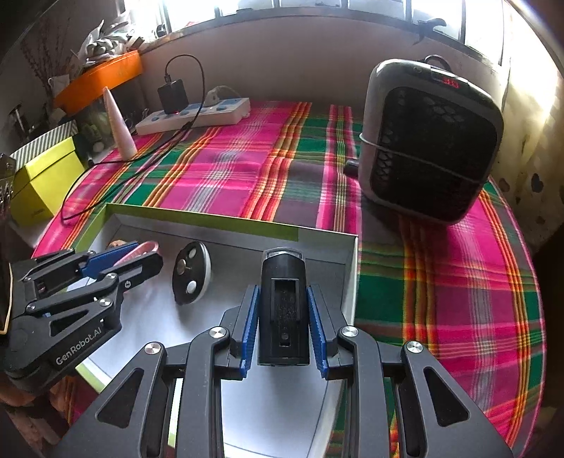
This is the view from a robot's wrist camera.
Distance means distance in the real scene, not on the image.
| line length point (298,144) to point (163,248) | 205 mm |
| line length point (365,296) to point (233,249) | 106 mm |
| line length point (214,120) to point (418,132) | 317 mm |
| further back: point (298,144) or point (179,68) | Point (179,68) |
